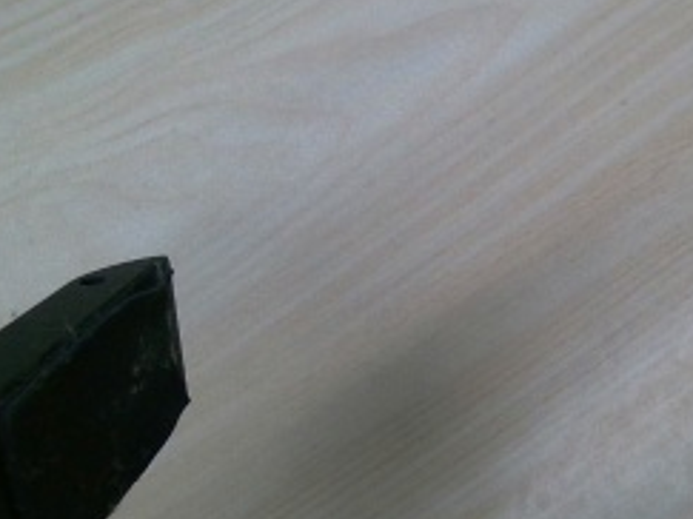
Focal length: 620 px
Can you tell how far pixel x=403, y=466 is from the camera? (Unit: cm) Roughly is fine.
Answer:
15 centimetres
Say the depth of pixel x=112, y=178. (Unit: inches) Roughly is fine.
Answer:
7 inches
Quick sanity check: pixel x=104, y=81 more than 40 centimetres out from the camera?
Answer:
No
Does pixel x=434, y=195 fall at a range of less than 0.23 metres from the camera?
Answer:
Yes
